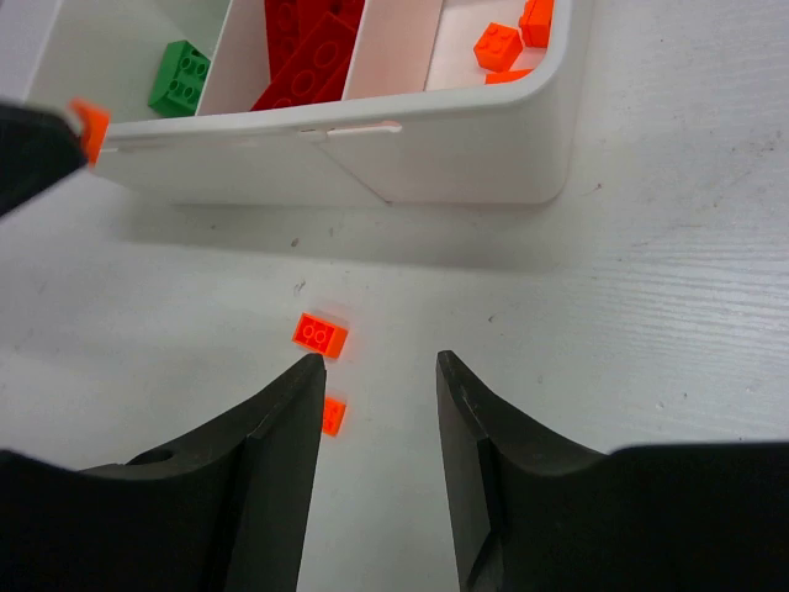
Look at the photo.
Suppose someone exchanges the positions of the small orange plastic brick near <497, 49> and the green lego near <181, 74>; where would the small orange plastic brick near <497, 49> sit relative to the green lego near <181, 74> in the photo, left or right? Answer in JSON.
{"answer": "left"}
Which would survive longer if the image were gradually cropped from the right: the small orange plastic brick near <497, 49> or the green lego near <181, 74>? Answer in JSON.
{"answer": "the green lego"}
